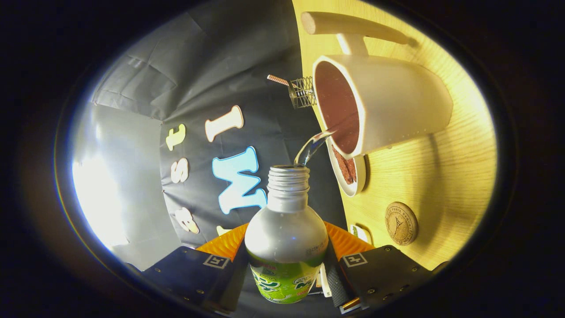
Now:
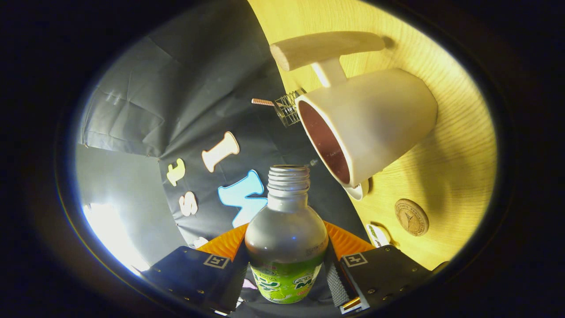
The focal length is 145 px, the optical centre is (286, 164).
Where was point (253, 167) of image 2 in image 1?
[253, 144]
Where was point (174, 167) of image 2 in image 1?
[175, 131]
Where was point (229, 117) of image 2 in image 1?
[240, 92]
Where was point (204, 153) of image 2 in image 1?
[207, 122]
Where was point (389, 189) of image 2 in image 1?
[384, 189]
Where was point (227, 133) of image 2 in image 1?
[234, 107]
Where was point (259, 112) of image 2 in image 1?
[271, 93]
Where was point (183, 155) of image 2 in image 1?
[186, 121]
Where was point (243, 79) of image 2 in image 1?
[265, 58]
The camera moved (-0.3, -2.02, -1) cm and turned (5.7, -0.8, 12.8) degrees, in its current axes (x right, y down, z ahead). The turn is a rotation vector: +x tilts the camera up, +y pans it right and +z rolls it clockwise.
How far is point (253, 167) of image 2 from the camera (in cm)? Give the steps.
Same point in image 1: (253, 144)
Lens distortion: small
With the camera's turn undone = (253, 144) rotated by (-5.7, 0.8, -12.8) degrees = (253, 166)
Shift in y = 166 - 167 = -1 px, too small to triangulate
Depth ~ 70.6 cm
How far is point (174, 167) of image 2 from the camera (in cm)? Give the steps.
Same point in image 1: (175, 131)
Lens distortion: too large to triangulate
Depth ~ 90.7 cm
